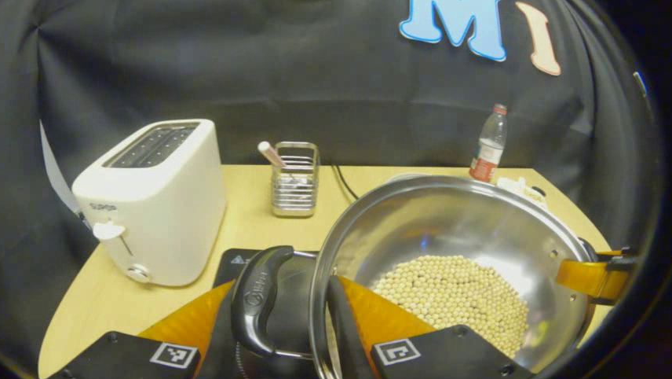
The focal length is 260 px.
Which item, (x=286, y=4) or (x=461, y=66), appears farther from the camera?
(x=461, y=66)

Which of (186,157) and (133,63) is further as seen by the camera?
(133,63)

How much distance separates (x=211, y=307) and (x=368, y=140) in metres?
0.556

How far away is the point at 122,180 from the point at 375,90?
52.8 centimetres

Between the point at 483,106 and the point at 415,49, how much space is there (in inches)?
11.18

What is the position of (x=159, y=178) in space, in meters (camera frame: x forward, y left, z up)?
(0.189, 0.160, 0.009)

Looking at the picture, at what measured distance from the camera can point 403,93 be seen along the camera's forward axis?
547 mm

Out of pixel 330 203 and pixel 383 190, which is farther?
pixel 330 203

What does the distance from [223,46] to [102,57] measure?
299 millimetres

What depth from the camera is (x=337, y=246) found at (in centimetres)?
17.0

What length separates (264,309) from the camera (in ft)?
0.362

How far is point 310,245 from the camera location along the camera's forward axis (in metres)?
0.379

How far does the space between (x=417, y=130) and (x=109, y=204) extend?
2.112 ft

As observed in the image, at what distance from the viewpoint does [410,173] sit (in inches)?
21.98

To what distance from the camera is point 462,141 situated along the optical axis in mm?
656

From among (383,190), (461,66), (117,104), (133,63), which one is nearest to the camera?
(383,190)

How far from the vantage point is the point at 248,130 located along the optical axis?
51.7cm

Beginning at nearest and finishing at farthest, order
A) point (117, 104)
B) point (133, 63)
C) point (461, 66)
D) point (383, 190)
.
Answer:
point (383, 190) < point (133, 63) < point (117, 104) < point (461, 66)

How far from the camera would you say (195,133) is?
0.948 ft

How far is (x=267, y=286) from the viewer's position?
0.124 meters

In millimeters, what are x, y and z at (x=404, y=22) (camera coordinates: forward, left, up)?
(448, -189, 427)

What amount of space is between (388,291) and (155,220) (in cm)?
23.2

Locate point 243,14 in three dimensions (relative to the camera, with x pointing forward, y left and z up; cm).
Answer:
(36.2, 16.2, 39.9)
